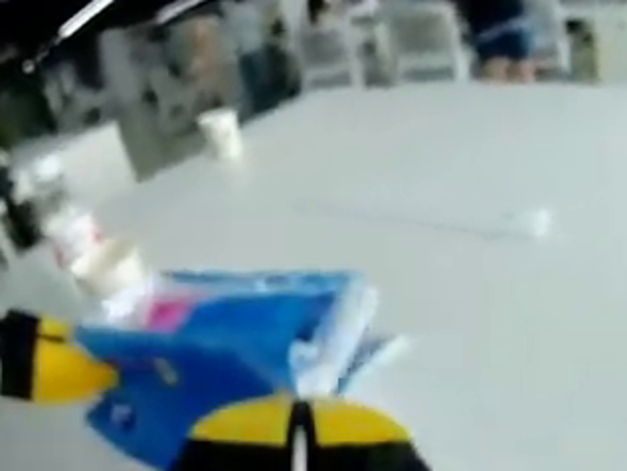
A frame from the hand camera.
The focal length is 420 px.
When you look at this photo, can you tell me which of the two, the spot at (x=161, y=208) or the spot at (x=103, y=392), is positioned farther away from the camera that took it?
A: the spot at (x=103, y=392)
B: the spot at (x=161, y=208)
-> B
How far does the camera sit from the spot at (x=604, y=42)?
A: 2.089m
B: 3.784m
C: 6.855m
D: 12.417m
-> A
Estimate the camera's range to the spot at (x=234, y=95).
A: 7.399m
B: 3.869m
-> B
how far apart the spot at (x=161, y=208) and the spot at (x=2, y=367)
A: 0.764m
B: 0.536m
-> B
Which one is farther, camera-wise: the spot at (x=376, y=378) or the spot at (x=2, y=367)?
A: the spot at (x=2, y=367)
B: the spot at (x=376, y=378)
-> B
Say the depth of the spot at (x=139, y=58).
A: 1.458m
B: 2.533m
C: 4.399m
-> C
